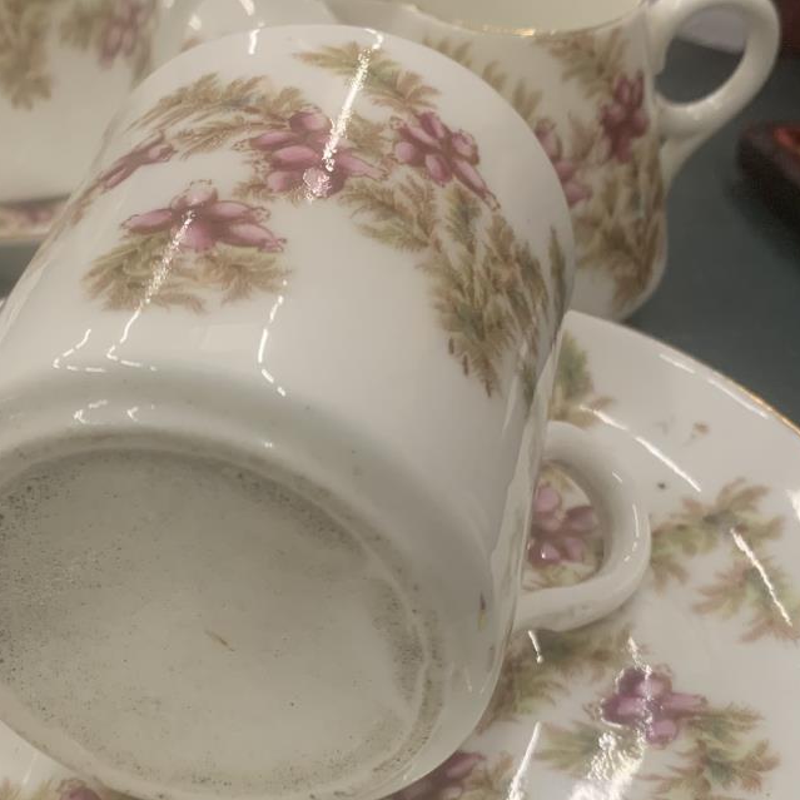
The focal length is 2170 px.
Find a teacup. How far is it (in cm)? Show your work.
Position in the image: (268, 438)
Edges: (128, 788), (421, 49)
Size in the image = sqrt((421 - 128)^2 + (788 - 49)^2) = 795 px
Actual size: about 8.9 cm
Distance from the camera = focal length * actual size / size in the image = 2170 * 8.9 / 795 = 24.3 cm
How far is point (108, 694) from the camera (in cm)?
25.3
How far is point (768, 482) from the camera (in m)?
0.293
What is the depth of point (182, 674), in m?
0.249
